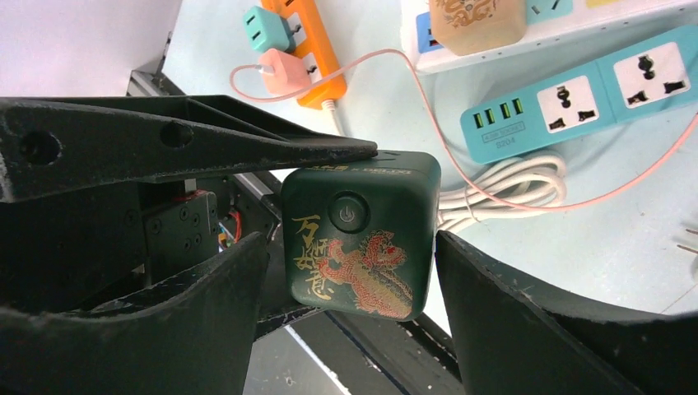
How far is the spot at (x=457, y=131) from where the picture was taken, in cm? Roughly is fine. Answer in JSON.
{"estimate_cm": 33}
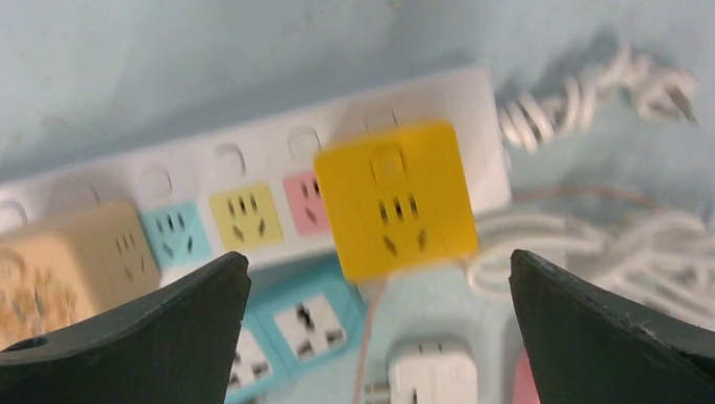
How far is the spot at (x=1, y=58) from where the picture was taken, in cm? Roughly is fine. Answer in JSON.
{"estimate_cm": 27}
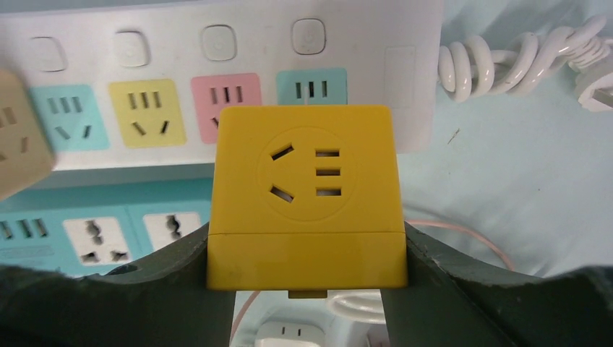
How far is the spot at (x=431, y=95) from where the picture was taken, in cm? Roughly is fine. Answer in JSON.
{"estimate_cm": 15}
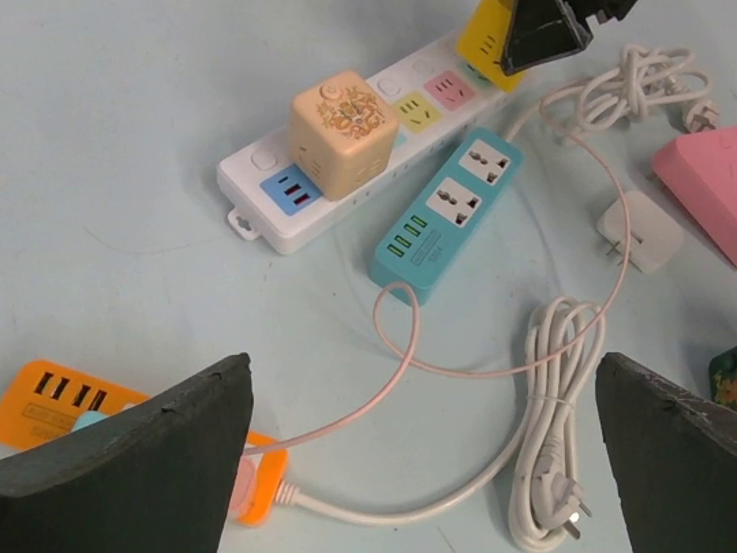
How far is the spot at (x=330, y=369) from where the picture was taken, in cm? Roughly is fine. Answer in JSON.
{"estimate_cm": 40}
